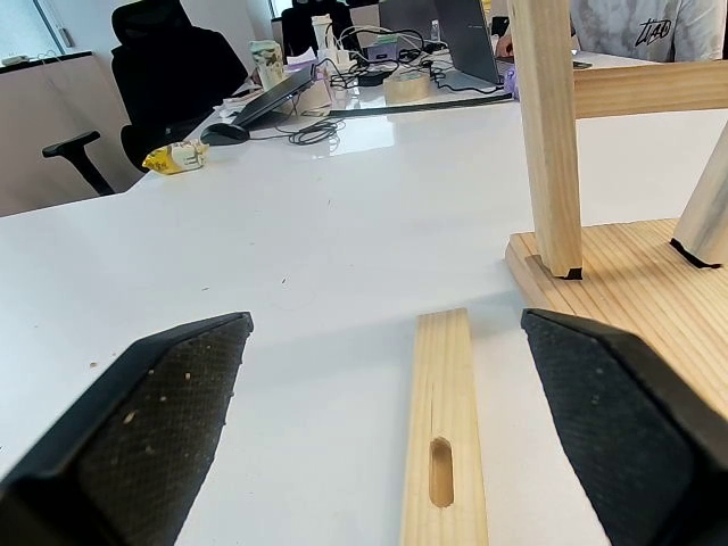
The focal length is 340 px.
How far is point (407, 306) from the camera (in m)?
0.27
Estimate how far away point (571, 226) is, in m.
0.22
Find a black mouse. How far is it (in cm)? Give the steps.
Pixel: (221, 133)
Edges: (201, 135), (248, 132)
Span in the image = √((248 - 201)² + (135 - 132)²) = 47 px
Real span ≈ 9.9 cm
Depth = focal length · real span / span in the image = 340 · 9.9 / 47 = 71.6 cm
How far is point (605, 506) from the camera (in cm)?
6.2
